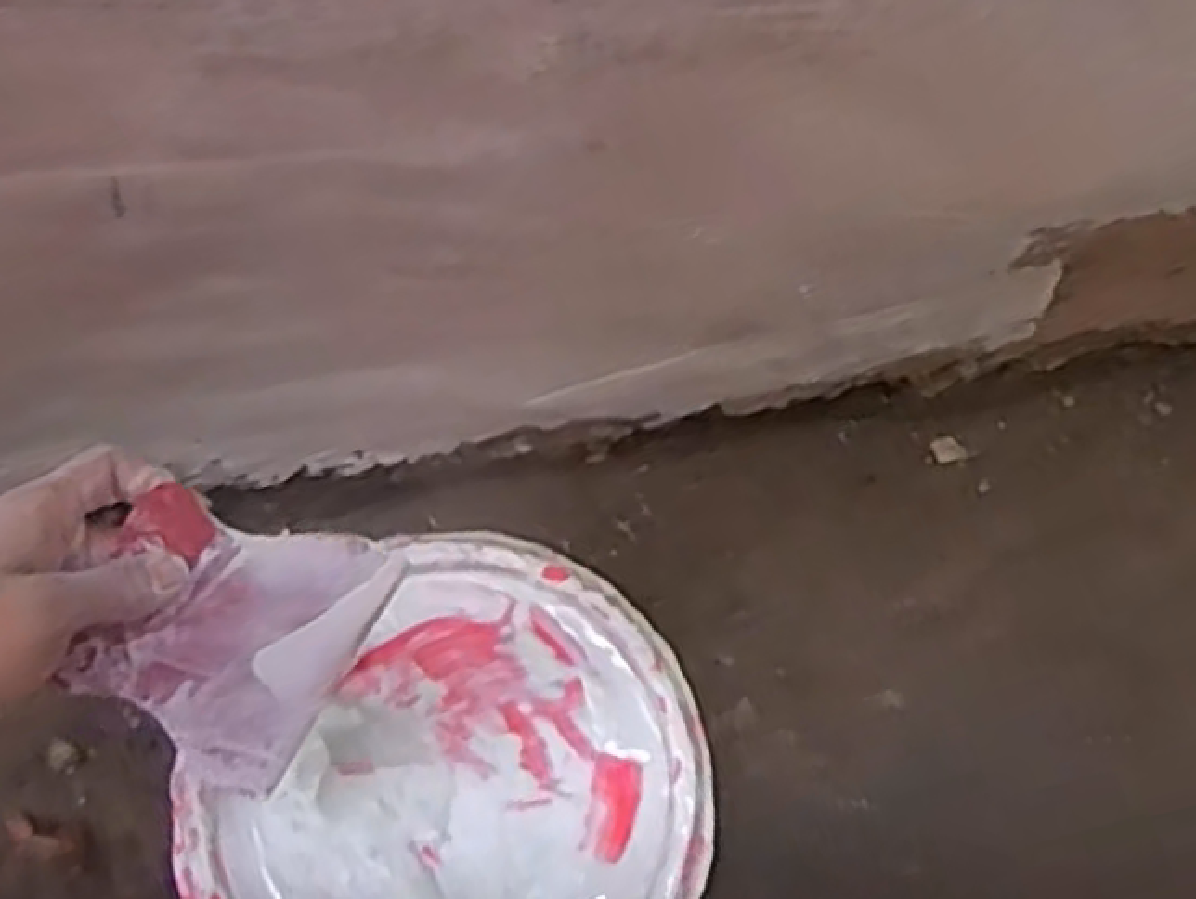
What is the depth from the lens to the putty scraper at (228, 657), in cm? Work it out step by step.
Edges: (357, 535), (215, 786)
Actual size across the line of sight ≈ 12.4 cm
Apparent size = √((357 − 215)² + (786 − 535)²) = 288 px
Focal length ≈ 1210 px
Distance from the camera = focal length × actual size ÷ apparent size = 1210 × 12.4 ÷ 288 = 52.1 cm
